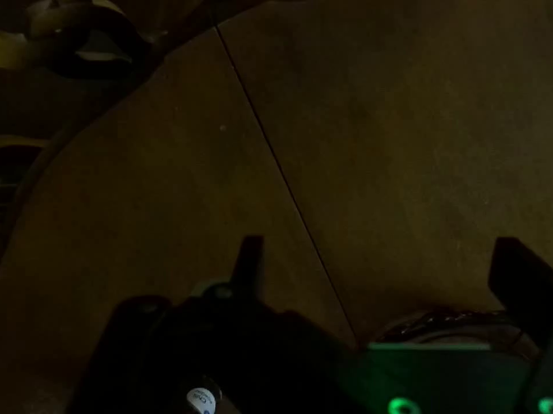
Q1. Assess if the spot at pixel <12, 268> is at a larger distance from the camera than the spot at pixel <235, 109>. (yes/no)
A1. yes

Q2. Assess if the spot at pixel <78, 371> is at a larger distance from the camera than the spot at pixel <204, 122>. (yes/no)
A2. yes

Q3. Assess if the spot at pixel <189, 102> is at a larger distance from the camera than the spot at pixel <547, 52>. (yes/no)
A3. yes

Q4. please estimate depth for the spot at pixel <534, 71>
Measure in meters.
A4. 0.356

